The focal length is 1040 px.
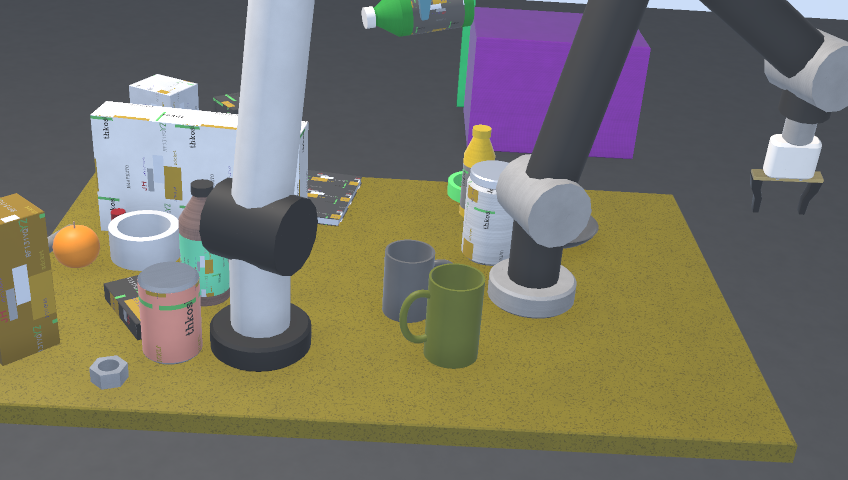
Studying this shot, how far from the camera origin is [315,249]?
62.17 inches

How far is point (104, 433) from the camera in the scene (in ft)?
7.59

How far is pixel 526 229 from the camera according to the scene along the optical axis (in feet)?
4.52

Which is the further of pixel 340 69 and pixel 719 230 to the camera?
pixel 340 69

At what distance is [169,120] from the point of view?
150.1 centimetres

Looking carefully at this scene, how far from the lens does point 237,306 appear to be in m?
1.28

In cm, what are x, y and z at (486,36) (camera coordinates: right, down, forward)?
(22.5, -73.1, 371.9)

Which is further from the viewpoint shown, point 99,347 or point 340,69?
point 340,69

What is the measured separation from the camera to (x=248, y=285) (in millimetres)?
1258

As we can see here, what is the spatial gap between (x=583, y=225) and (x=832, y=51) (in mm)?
399

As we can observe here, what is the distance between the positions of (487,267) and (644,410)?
1.255ft

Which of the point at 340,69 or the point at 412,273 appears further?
the point at 340,69

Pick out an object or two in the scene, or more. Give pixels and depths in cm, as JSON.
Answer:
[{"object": "nut", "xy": [109, 372], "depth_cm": 123.2}]

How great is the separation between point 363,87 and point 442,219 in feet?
9.35

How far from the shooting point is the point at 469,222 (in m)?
1.55

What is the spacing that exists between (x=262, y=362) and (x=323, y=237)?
37.5 cm

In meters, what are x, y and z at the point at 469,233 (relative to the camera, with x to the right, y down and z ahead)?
(0.068, -0.010, 1.554)

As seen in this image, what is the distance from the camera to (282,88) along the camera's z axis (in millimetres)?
1175
